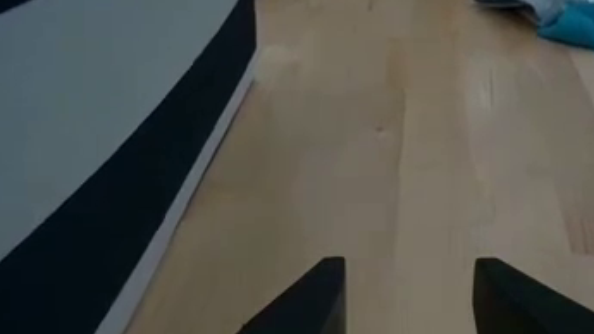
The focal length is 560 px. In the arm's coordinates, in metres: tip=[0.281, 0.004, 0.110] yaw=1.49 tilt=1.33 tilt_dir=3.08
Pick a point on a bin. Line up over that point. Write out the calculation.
Bin: at (14, 147)
Going straight down, the gripper lands: below the picture
Gap right in the picture ~ -0.112 m
Gap up in the picture ~ 0.062 m
Picture right, in the arm's axes = (cos(yaw), sin(yaw)) = (cos(1.49), sin(1.49)) = (0.081, 0.997)
Picture up, in the arm's axes = (-sin(yaw), cos(yaw)) = (-0.997, 0.081)
Move = gap right * picture right + gap up * picture up = -0.112 * (0.081, 0.997) + 0.062 * (-0.997, 0.081) = (-0.071, -0.107) m
Goal = tip + move = (0.281, 0.004) + (-0.071, -0.107) = (0.210, -0.103) m
Distance to move = sqrt((-0.071)**2 + (-0.107)**2) = 0.128 m
Lined up to begin with (within 0.02 m)? 0.128 >= 0.02, so no
